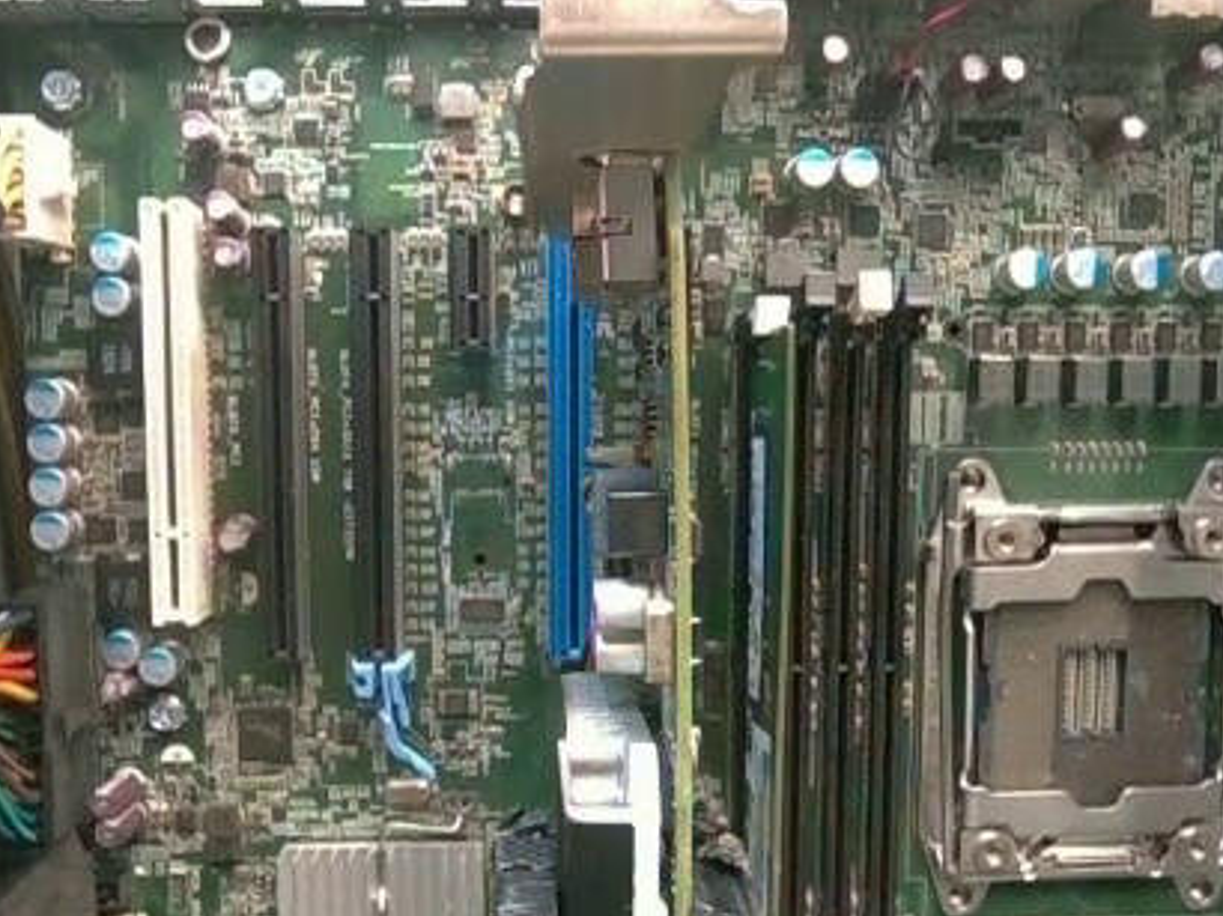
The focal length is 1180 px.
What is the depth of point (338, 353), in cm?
25.0
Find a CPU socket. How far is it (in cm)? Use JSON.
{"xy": [1087, 648], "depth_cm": 25.8}
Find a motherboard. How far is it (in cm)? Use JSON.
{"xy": [1069, 305], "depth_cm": 25.3}
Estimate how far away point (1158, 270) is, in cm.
25.1
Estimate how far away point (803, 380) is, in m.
0.249
